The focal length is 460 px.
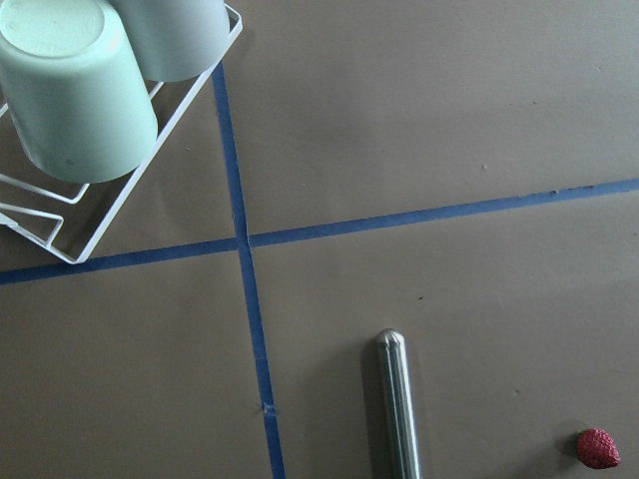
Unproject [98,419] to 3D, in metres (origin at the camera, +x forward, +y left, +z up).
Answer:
(0.350, 0.168, -0.134)

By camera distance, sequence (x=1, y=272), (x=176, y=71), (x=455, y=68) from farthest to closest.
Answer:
1. (x=455, y=68)
2. (x=1, y=272)
3. (x=176, y=71)

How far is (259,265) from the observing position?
36.5cm

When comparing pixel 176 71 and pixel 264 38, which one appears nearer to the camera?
pixel 176 71

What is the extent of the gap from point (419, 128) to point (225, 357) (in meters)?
0.241

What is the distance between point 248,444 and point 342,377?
90 mm

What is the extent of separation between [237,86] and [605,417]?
41.3 cm

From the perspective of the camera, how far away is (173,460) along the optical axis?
356mm

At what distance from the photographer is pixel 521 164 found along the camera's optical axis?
389mm

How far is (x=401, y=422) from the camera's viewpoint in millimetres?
360

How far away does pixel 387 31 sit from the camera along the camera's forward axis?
0.377 meters

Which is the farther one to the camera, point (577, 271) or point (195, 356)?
point (577, 271)

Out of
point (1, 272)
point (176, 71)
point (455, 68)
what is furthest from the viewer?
point (455, 68)

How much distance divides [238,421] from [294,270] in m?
0.125

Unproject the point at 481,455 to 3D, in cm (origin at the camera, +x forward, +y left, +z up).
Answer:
(38.4, -13.4, -17.7)

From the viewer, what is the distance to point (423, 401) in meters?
0.379

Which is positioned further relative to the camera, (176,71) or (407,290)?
(407,290)

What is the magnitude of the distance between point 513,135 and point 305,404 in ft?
0.918

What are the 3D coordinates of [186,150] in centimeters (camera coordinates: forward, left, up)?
(35.9, 10.3, 7.1)

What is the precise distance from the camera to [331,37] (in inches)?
14.66

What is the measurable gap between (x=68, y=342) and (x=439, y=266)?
0.294 metres

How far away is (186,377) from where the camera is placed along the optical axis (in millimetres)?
358

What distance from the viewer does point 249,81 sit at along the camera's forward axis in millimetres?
365
